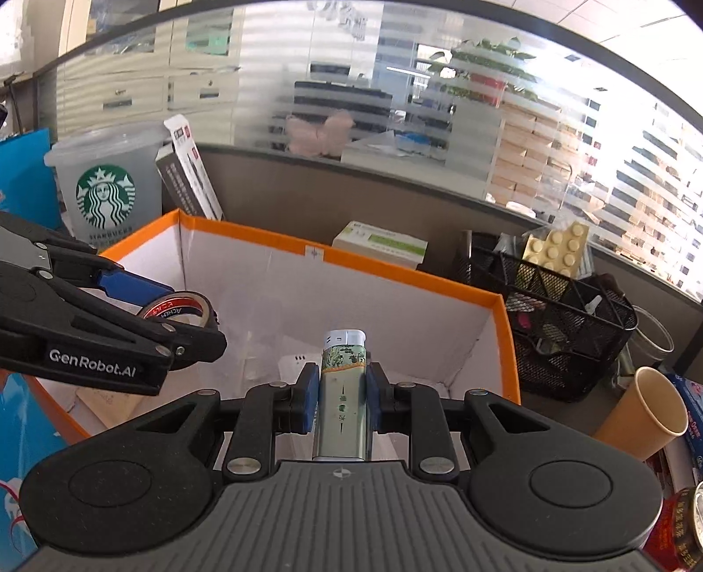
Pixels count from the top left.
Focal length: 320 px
> Tell me if the spot at (x=167, y=475) is nearer to the camera than 4 inches. Return JSON.
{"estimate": true}
> How much more distant from the viewpoint is the spot at (x=179, y=394) than the spot at (x=100, y=263) in inches? Return JSON.
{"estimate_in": 2.5}
> I'd like to know which is nearer the camera: the spot at (x=265, y=147) or the spot at (x=483, y=423). Return JSON.
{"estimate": "spot at (x=483, y=423)"}
> Determine whether the spot at (x=107, y=347) is positioned at a distance of less than 5.4 inches from the camera. Return JSON.
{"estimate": true}
> Quick one: depth of the spot at (x=155, y=118) in inches? Return JSON.
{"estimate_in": 15.8}
> need distance the spot at (x=107, y=347) to the spot at (x=100, y=263)
(in inches) Return JSON.
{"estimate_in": 4.3}
